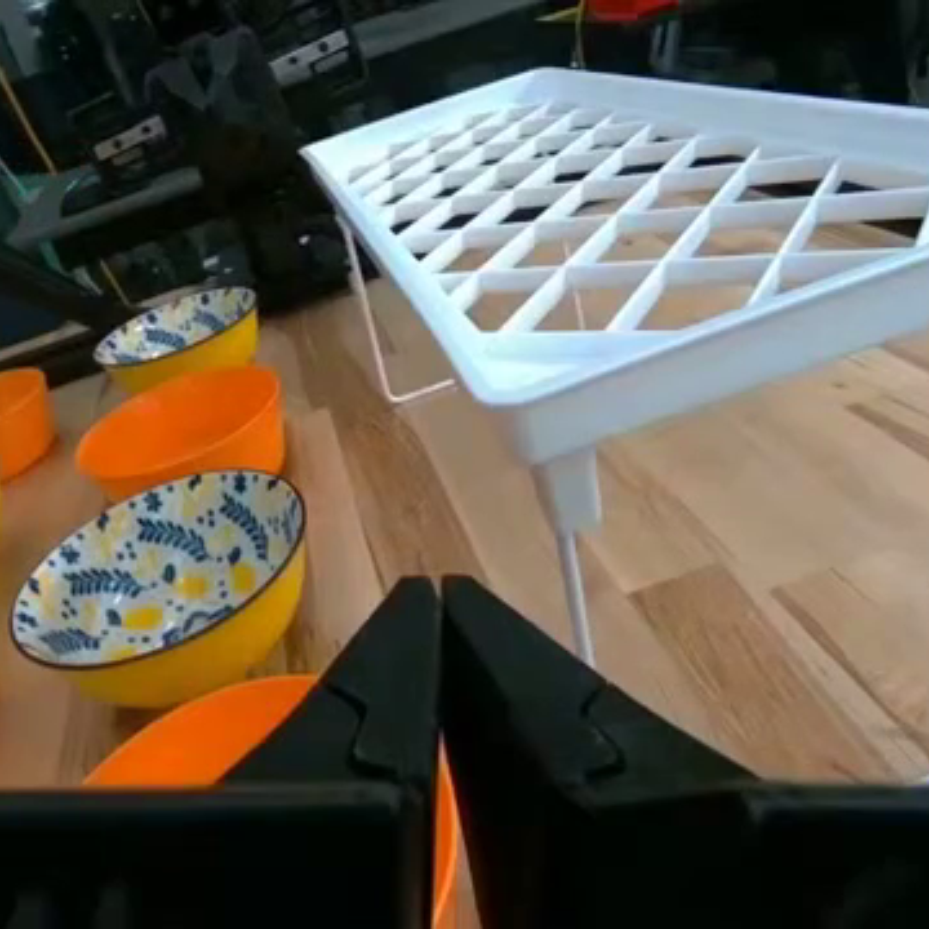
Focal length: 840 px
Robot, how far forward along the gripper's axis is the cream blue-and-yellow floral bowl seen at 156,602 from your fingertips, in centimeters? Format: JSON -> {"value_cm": 24.0}
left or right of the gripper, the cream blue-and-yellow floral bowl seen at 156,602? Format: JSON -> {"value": "left"}
